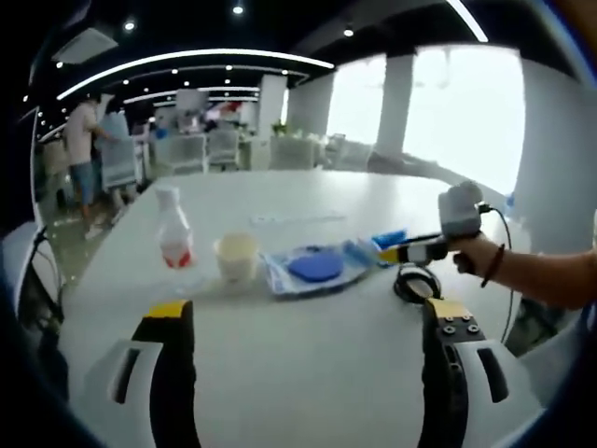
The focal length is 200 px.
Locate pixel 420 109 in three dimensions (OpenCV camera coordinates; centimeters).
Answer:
(156.4, -150.3, 209.1)

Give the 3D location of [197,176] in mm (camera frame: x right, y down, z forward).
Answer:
(-540, -209, 861)

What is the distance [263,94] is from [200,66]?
199.7 centimetres

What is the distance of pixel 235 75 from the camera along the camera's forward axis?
4.400 m

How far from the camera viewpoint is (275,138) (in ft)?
6.127

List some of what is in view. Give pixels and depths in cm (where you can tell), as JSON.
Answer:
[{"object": "white table", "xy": [308, 373], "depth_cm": 18.7}, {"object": "paper cup", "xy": [236, 256]}]

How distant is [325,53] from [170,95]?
4.748m

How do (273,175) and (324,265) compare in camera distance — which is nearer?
(324,265)

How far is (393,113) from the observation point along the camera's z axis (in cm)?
254.2

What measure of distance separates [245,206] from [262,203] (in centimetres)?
5.9

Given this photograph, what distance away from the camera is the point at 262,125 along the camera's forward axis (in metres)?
4.958

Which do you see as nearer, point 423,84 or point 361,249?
point 361,249

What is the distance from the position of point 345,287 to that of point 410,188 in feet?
3.460

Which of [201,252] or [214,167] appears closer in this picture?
[201,252]

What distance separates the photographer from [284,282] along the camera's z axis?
0.320 metres

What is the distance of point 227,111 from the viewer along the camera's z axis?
5020mm

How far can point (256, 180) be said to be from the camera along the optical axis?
86.8 cm

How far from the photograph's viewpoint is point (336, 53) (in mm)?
3127
